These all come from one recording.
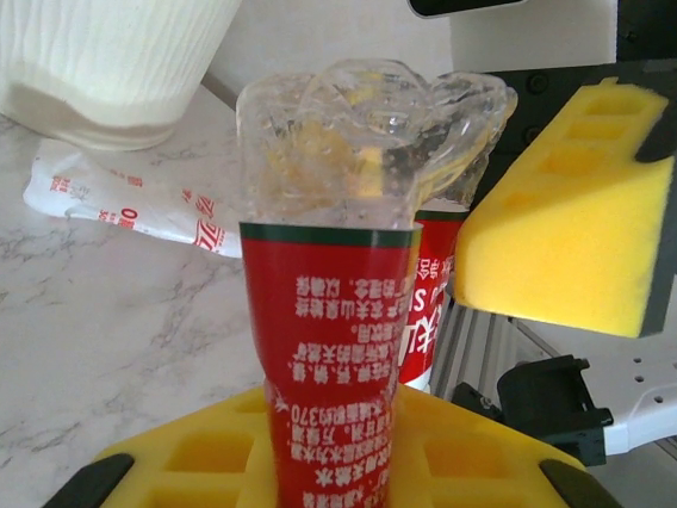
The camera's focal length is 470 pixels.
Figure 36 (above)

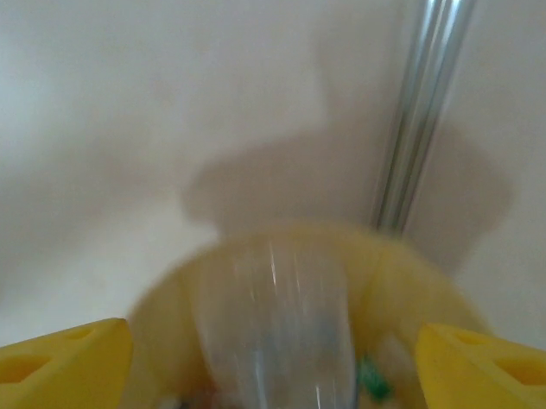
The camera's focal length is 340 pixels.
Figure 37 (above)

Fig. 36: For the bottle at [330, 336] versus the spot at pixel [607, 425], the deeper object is the spot at pixel [607, 425].
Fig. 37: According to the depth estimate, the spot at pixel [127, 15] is 235mm from the camera.
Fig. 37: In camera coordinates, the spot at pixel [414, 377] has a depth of 276mm.
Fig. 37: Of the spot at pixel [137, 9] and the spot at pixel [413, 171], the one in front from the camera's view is the spot at pixel [137, 9].
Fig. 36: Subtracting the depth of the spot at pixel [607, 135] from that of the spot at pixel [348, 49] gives 535mm.
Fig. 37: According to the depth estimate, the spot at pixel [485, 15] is 290mm from the camera.
